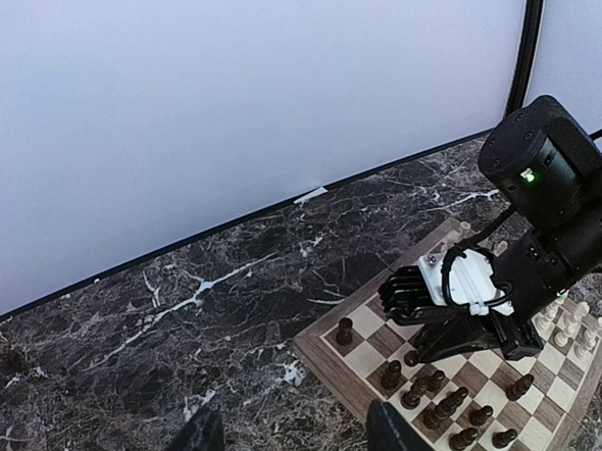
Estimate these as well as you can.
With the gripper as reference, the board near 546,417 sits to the right.
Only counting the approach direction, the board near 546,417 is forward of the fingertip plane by 9.1 centimeters.
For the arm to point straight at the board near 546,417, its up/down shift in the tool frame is 17.4 centimeters down.
